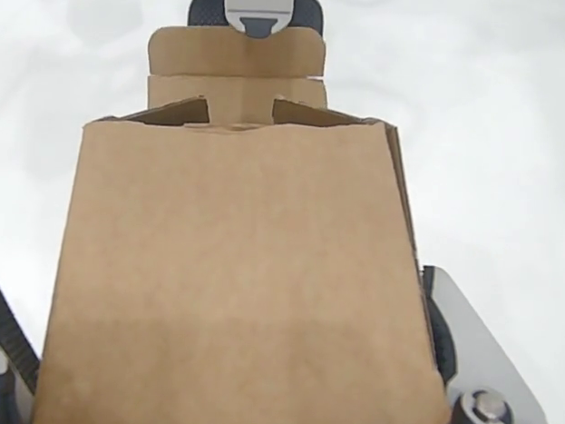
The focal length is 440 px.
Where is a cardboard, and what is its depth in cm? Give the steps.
Position in the image: (240, 294)
Edges: (63, 242), (414, 242)
Span in the image = 414 - 63 = 351 px
Real span: about 8.1 cm
Depth = focal length * real span / span in the image = 440 * 8.1 / 351 = 10.2 cm
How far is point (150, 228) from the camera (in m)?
0.10
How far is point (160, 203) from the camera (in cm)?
10.1
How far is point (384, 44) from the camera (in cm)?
24.0
